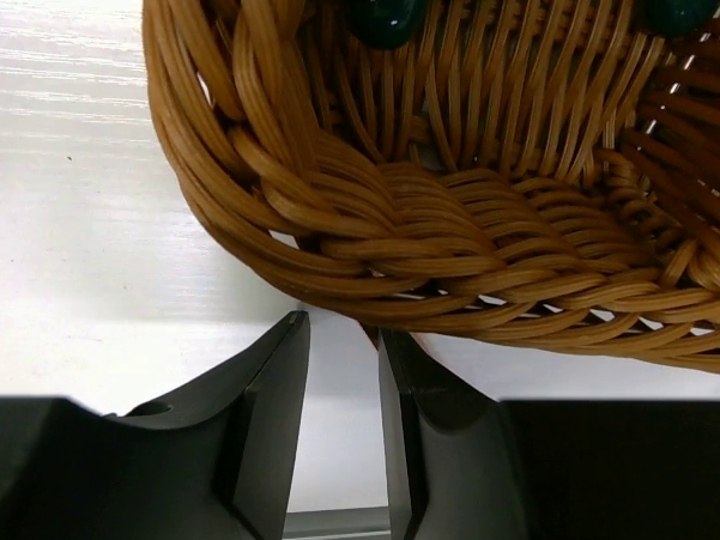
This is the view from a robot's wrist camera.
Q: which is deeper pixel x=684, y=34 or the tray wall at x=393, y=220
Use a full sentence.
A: Between pixel x=684, y=34 and the tray wall at x=393, y=220, the greater distance from the camera belongs to pixel x=684, y=34.
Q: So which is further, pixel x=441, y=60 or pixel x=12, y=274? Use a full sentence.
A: Between pixel x=441, y=60 and pixel x=12, y=274, the more distant from the lens is pixel x=12, y=274.
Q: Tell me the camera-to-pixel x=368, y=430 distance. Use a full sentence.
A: Measured from the camera, pixel x=368, y=430 is 7 inches away.
